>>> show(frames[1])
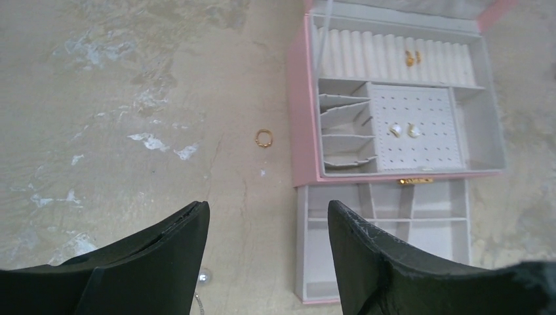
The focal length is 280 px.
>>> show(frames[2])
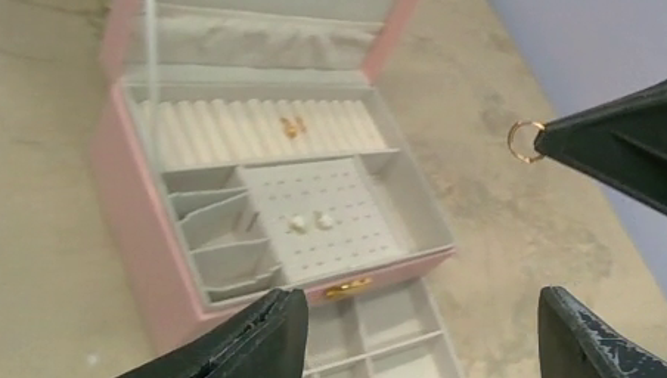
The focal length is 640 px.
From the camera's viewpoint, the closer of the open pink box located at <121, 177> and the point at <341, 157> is the open pink box located at <121, 177>.
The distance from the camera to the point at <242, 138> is 48.9 centimetres.
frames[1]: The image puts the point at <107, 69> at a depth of 30.3 centimetres.
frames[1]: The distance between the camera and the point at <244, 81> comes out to 34.0 centimetres.
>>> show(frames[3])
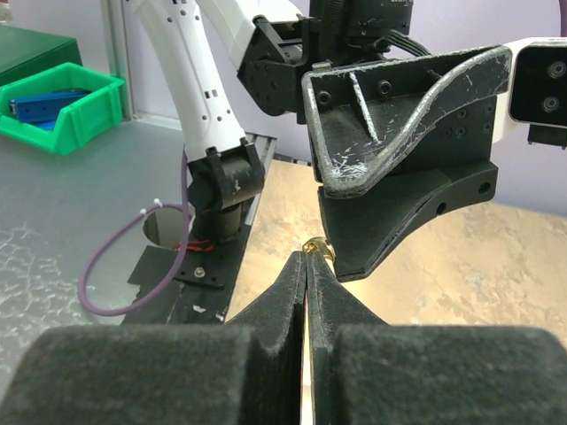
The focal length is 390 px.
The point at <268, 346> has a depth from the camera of 4.3 centimetres.
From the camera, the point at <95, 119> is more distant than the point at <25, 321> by 25.4 centimetres.
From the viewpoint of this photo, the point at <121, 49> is 69.2 centimetres away.
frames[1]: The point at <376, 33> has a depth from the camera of 31.6 centimetres.
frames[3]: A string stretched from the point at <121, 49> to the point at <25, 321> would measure 48.1 centimetres.
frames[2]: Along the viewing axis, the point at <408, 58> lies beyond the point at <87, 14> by 21.4 centimetres.
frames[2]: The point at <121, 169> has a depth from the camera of 44.3 centimetres.
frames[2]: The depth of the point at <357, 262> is 46.8 centimetres.
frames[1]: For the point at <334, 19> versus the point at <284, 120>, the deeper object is the point at <284, 120>.
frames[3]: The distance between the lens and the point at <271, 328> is 7.5 centimetres.
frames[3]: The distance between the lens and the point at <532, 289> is 57.8 centimetres.
